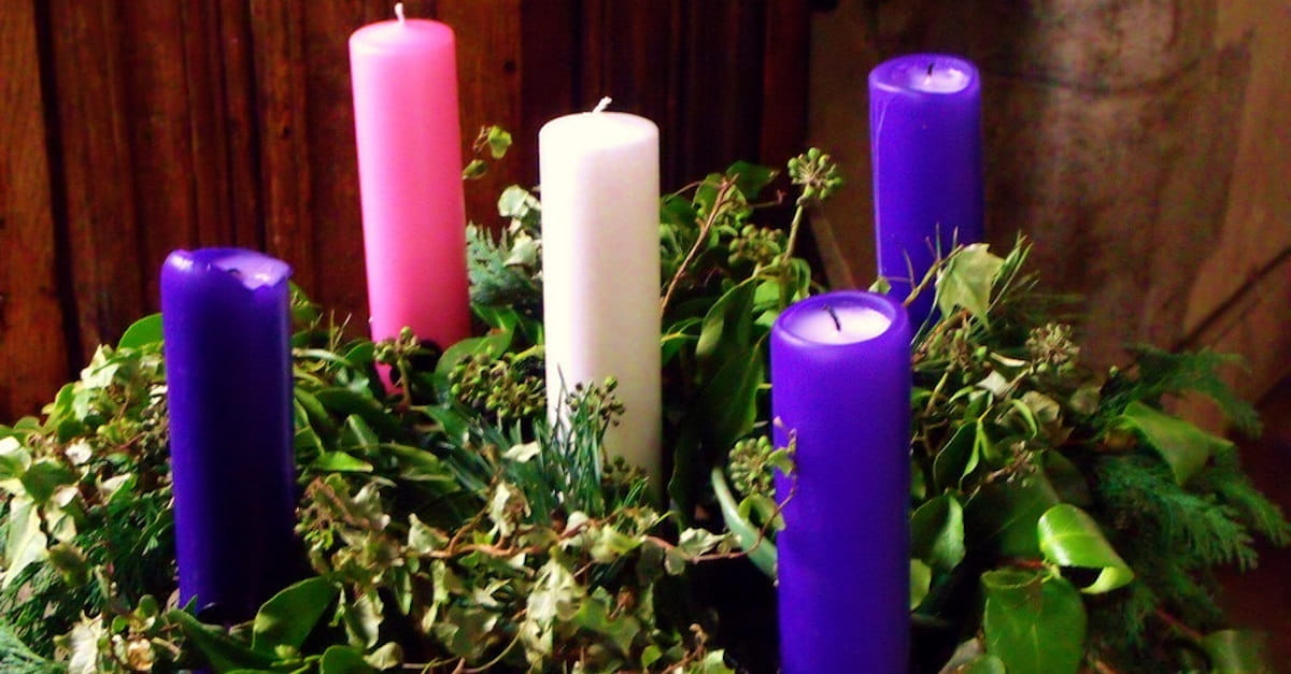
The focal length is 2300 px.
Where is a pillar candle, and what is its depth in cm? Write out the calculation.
Position in the image: (843, 482)
Edges: (843, 290), (846, 670)
Span in the image = √((846 − 843)² + (670 − 290)²) = 380 px
Real span ≈ 17.1 cm
Distance from the camera = focal length × real span / span in the image = 2300 × 17.1 / 380 = 103.5 cm
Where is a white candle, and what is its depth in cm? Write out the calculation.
Position in the image: (603, 270)
Edges: (590, 113), (621, 456)
Span in the image = √((621 − 590)² + (456 − 113)²) = 344 px
Real span ≈ 16.9 cm
Distance from the camera = focal length × real span / span in the image = 2300 × 16.9 / 344 = 113.0 cm
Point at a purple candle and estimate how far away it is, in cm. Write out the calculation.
Position in the image: (228, 426)
Edges: (224, 248), (237, 620)
Span in the image = √((237 − 224)² + (620 − 248)²) = 372 px
Real span ≈ 17.1 cm
Distance from the camera = focal length × real span / span in the image = 2300 × 17.1 / 372 = 105.7 cm
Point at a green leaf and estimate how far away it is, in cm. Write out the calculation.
Position in the image: (1173, 439)
Edges: (1122, 413), (1208, 459)
Span in the image = √((1208 − 1122)² + (459 − 413)²) = 98 px
Real span ≈ 5.1 cm
Distance from the camera = focal length × real span / span in the image = 2300 × 5.1 / 98 = 119.7 cm
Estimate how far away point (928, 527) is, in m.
1.13
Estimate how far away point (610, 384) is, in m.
1.12
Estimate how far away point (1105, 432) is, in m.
1.23
